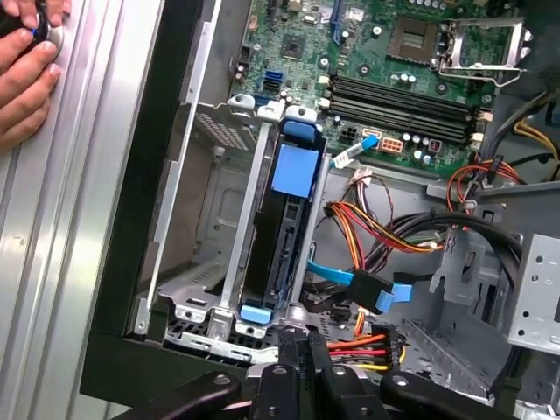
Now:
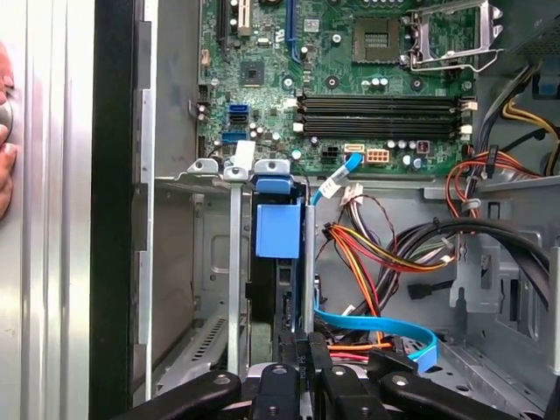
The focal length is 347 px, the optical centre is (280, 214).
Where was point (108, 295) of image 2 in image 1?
[137, 191]
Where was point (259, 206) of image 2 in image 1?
[283, 145]
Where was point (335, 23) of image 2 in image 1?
[378, 16]
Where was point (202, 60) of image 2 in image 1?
[249, 25]
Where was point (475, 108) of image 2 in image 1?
[490, 119]
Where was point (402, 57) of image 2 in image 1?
[433, 60]
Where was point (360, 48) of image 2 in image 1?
[397, 44]
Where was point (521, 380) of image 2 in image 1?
[479, 365]
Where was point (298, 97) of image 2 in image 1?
[331, 76]
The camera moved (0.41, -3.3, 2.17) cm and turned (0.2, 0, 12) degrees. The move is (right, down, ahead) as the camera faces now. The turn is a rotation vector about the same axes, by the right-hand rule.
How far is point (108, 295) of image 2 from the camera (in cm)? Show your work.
In image 1: (137, 191)
Lens distortion: small
With the camera's turn undone = (137, 191) rotated by (-0.2, 0, -12) degrees = (135, 222)
Disparity in y = 222 - 295 = -73 px
Pixels from centre = 222 - 214 = 8 px
Depth = (focal length * move down - pixels from centre * move ahead) / disparity = (347 * (-3.3) - 8 * 2.17) / (-73) = (-1145.1 - 17.36) / (-73) = -1162.46 / (-73) = 15.9 cm
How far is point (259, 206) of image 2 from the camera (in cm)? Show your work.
In image 1: (283, 145)
Lens distortion: small
With the camera's turn undone = (283, 145) rotated by (-0.2, 0, -12) degrees = (269, 147)
Disparity in y = 147 - 206 = -59 px
Pixels from centre = 147 - 214 = -67 px
Depth = (focal length * move down - pixels from centre * move ahead) / disparity = (347 * (-3.3) - (-67) * 2.17) / (-59) = (-1145.1 - (-145.39)) / (-59) = -999.71 / (-59) = 16.9 cm
